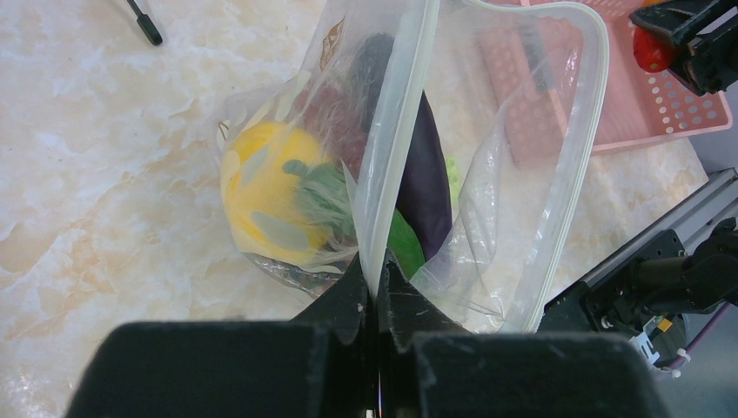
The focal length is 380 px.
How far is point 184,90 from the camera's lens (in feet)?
1.015

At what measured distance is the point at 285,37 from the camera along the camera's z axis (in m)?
0.353

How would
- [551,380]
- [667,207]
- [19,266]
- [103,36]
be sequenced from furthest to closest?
[667,207] > [103,36] > [19,266] > [551,380]

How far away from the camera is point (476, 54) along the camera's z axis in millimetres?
439

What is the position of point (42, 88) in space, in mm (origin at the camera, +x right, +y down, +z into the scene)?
(-244, -89, 273)

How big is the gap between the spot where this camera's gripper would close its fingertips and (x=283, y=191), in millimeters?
54

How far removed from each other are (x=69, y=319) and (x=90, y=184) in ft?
0.311

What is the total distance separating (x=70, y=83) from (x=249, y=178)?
21.0cm

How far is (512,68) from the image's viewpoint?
1.328ft

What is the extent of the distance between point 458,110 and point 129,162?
315 mm

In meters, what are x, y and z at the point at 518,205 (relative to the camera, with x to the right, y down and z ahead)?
(0.157, -0.004, 0.411)

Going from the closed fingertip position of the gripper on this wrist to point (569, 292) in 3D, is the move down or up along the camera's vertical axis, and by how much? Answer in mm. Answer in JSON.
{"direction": "down", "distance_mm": 74}

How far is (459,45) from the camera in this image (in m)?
0.432

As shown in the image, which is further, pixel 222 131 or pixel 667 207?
pixel 667 207

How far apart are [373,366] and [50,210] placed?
0.289 metres

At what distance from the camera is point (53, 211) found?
0.855 ft

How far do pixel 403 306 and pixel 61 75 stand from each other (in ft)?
1.088

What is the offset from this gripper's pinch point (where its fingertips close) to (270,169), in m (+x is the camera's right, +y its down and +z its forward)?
(-0.049, -0.038, 0.027)

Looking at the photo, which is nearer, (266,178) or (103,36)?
(266,178)

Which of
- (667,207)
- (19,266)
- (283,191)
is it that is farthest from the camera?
(667,207)

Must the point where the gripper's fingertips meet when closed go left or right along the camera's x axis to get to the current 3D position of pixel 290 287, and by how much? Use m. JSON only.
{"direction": "left", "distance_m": 0.070}

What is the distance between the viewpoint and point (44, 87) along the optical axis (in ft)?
0.897

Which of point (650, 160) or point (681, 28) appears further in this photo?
point (650, 160)

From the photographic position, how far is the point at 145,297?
271 mm

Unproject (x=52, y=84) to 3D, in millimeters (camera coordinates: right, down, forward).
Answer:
(-239, -93, 276)

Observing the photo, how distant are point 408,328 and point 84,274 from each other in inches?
11.05

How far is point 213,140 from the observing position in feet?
1.018
